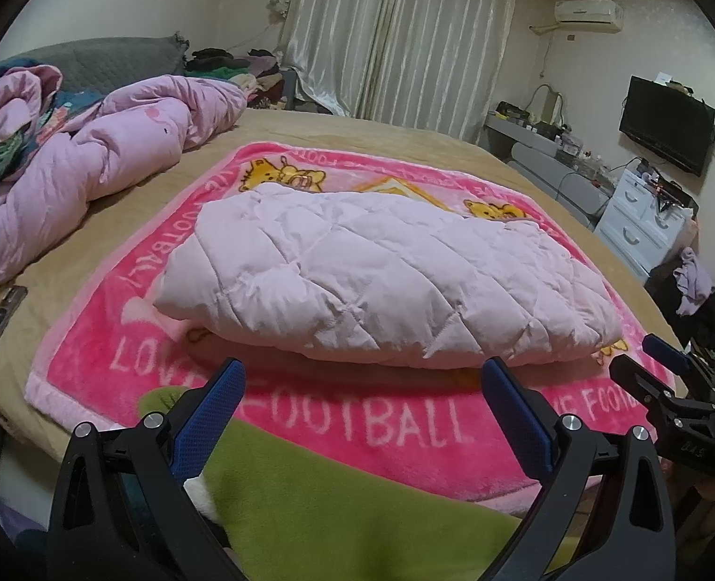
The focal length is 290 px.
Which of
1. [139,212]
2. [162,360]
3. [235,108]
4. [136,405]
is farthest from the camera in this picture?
[235,108]

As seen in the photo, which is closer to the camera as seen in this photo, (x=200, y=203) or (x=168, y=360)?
(x=168, y=360)

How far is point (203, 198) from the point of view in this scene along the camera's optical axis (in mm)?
542

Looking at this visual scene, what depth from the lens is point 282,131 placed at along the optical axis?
1096 millimetres

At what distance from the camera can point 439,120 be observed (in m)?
2.52

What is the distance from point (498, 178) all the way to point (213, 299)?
1.20 meters

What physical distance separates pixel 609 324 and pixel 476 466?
10.63 inches

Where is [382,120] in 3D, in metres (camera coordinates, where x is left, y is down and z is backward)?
(-0.239, -1.668, -2.501)

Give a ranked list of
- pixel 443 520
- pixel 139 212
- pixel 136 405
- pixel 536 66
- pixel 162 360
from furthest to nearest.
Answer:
pixel 536 66 > pixel 139 212 > pixel 162 360 > pixel 136 405 > pixel 443 520

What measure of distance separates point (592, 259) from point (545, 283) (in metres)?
0.56

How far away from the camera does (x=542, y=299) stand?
0.945 ft

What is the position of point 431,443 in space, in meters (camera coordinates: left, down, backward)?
(-0.069, 0.144, -0.240)

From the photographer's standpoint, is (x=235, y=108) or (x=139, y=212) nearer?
(x=139, y=212)

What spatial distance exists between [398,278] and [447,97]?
2.98 meters

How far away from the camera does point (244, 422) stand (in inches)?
7.62

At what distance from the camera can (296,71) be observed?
2.10 meters

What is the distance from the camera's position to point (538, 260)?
0.36 metres

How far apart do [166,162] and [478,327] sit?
2.834ft

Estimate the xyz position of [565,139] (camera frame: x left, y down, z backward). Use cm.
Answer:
(-180.0, -129.8, -177.0)

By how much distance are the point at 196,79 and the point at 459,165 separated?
45.52 inches

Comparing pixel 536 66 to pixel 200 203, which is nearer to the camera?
pixel 200 203

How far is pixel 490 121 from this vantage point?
243.2 centimetres

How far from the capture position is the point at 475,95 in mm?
2299
